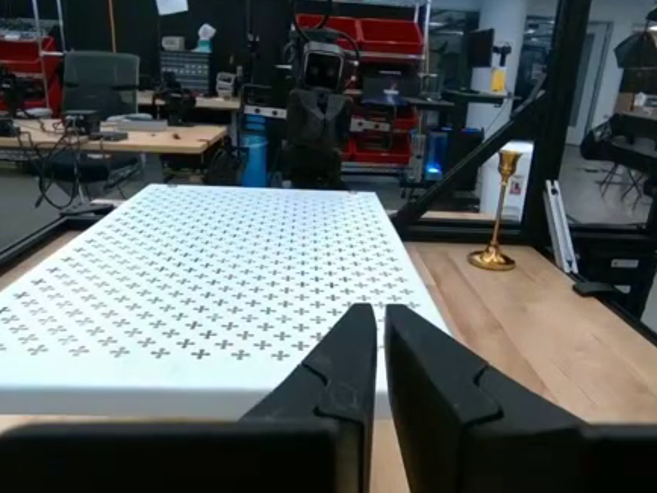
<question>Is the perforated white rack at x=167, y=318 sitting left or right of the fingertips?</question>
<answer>That's left.</answer>
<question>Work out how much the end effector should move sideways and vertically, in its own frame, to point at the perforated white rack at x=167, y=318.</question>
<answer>It's 8.8 centimetres left and 5.2 centimetres down in the gripper's frame.</answer>
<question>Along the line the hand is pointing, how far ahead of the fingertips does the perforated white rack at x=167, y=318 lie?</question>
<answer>10.2 centimetres forward.</answer>
